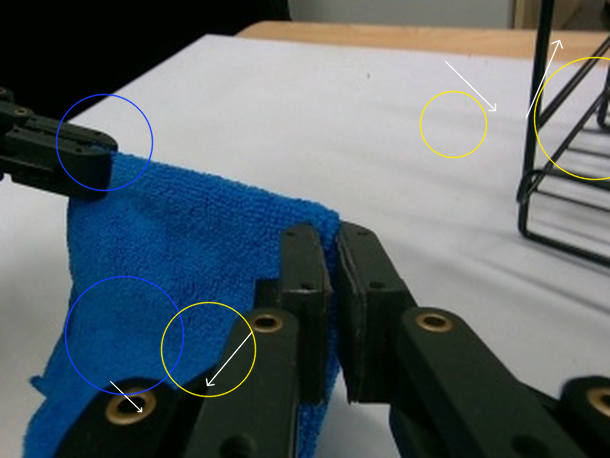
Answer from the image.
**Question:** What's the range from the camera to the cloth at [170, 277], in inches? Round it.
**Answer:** 6

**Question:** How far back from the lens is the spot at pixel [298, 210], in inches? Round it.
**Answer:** 5

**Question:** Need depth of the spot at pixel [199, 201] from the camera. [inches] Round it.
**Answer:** 6

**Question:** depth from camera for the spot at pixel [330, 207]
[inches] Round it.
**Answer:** 11

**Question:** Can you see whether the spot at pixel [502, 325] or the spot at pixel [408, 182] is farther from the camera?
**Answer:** spot at pixel [408, 182]

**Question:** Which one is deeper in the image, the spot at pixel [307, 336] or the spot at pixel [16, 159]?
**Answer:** spot at pixel [16, 159]

